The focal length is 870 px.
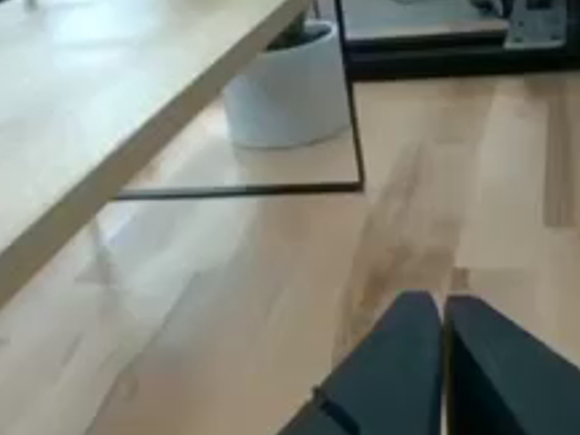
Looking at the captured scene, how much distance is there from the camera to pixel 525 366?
3.18 inches

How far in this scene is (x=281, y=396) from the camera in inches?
14.91

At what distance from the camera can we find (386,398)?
0.075 m

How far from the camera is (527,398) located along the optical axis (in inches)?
2.92
